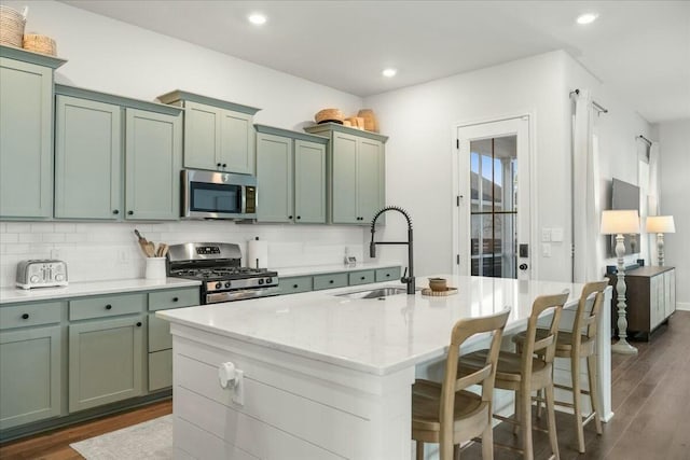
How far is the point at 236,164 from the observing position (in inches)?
180

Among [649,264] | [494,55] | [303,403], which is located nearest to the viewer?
[303,403]

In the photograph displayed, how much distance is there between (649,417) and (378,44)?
374 cm

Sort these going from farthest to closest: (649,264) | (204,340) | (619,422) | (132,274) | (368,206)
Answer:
(649,264)
(368,206)
(132,274)
(619,422)
(204,340)

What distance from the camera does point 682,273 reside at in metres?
8.09

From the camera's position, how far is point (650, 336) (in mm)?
6000

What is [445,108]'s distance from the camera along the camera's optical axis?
18.3 feet

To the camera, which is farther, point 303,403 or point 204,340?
point 204,340

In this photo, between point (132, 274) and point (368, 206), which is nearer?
point (132, 274)

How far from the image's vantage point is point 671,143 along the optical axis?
8.19 meters

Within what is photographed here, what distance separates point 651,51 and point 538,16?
1.69 metres

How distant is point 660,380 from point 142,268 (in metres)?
4.55

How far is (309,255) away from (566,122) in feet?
9.85

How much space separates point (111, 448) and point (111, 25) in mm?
3233

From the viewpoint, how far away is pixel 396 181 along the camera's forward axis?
6.07 metres

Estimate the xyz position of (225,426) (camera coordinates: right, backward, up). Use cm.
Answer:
(-48, -200, -79)

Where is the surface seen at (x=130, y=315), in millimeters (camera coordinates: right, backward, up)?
(-1523, -3518, -606)

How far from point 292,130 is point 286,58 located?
0.72 metres

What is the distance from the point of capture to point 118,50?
13.5 ft

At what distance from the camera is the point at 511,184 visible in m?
5.06

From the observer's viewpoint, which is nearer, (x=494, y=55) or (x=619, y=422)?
(x=619, y=422)

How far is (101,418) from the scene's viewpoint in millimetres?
3443

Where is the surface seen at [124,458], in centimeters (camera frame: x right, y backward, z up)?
(-126, -283, -131)
